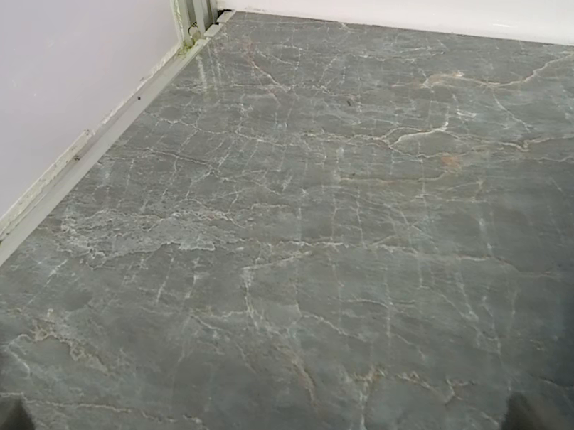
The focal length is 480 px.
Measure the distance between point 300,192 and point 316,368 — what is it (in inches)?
4.03

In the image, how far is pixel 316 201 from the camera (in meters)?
0.28

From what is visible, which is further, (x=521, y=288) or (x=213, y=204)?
(x=213, y=204)

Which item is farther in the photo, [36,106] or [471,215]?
[36,106]

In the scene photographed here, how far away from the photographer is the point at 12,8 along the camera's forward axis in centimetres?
29.6

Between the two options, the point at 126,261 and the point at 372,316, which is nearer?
the point at 372,316

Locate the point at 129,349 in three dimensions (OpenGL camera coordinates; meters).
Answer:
(-0.074, -0.058, -0.229)

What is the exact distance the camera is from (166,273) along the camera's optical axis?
25.5 cm

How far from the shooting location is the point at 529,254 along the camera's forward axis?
0.25m

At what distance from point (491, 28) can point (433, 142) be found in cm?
17.5

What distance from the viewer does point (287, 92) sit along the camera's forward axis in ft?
1.18

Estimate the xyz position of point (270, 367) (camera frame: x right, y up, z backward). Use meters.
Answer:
(-0.008, -0.061, -0.220)

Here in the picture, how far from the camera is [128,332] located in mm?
234

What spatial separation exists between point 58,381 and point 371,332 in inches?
5.63

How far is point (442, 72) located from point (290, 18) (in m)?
0.15

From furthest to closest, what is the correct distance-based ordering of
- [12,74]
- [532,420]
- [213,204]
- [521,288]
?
1. [12,74]
2. [213,204]
3. [521,288]
4. [532,420]

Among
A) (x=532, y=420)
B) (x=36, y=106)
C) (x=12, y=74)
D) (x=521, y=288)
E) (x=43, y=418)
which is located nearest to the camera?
(x=532, y=420)

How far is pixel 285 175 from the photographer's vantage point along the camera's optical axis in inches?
11.79

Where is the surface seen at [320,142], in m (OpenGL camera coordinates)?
(0.021, 0.046, -0.318)

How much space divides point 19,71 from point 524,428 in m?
0.34

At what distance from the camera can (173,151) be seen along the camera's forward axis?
32.3 cm

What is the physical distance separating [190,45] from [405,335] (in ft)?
1.22

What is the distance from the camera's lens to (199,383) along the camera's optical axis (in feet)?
0.71
